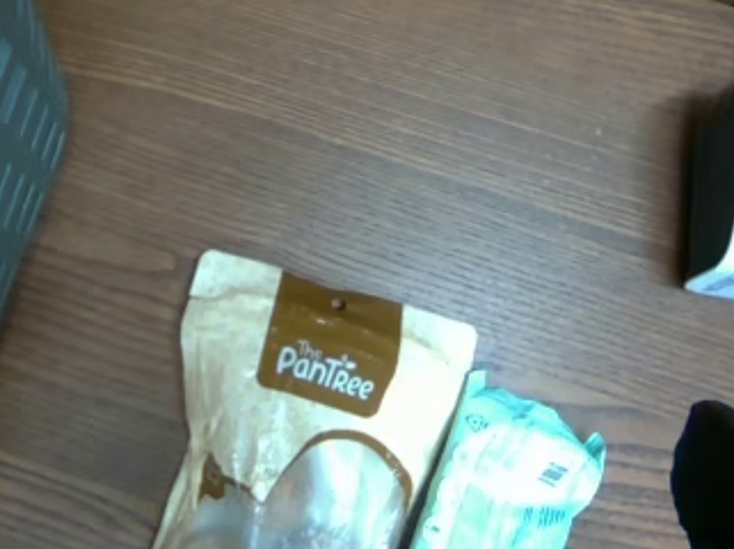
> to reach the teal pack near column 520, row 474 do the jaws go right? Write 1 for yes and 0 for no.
1
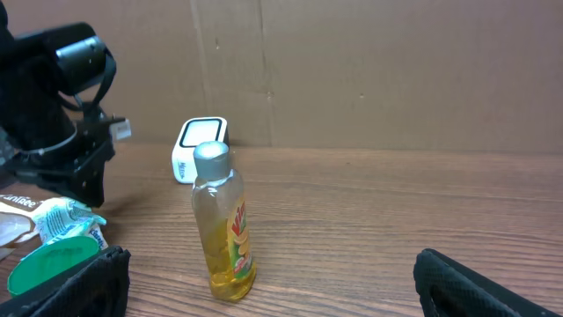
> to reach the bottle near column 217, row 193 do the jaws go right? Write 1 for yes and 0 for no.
0
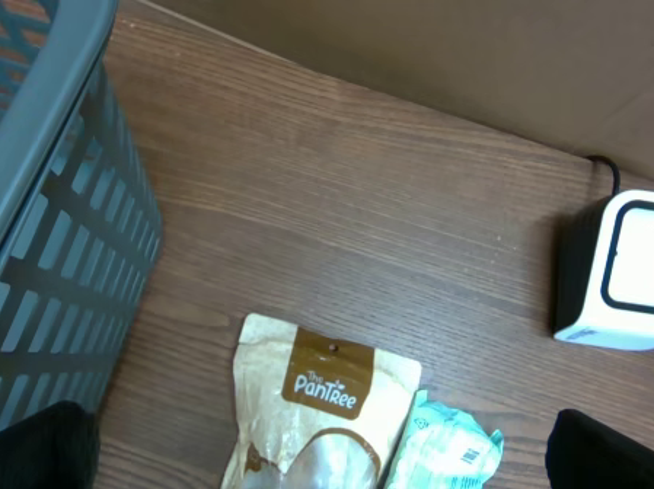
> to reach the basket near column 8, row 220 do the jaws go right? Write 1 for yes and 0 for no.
0
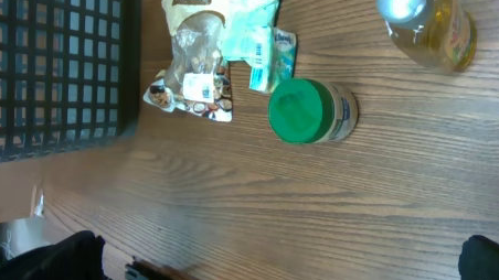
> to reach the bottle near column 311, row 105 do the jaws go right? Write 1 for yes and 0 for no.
1
